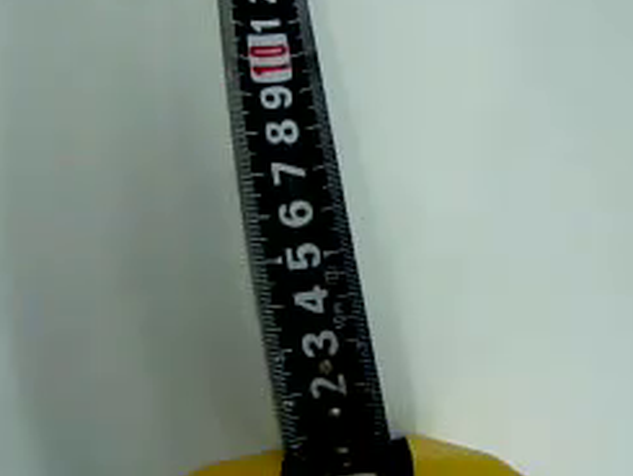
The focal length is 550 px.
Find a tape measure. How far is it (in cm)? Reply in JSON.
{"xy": [306, 280], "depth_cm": 11.5}
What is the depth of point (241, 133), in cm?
12.1
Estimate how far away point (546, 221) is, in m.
0.130
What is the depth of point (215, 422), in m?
0.125
